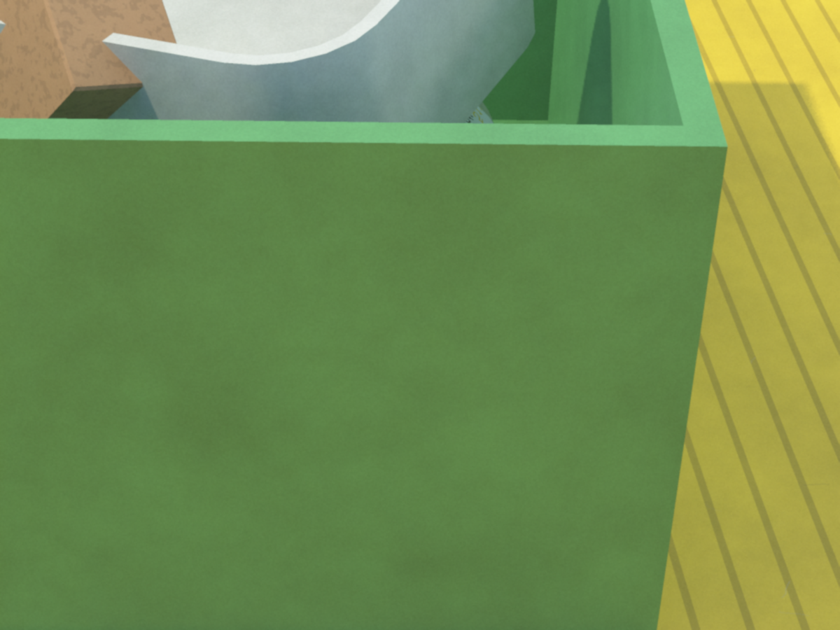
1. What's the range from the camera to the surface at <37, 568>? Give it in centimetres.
53.5 cm.
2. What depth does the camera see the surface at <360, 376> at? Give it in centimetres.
49.6 cm.
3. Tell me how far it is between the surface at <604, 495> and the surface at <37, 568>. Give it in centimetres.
16.2 cm.
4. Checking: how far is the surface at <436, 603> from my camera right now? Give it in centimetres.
54.7 cm.
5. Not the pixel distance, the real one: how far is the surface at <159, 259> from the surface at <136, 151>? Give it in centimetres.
3.2 cm.
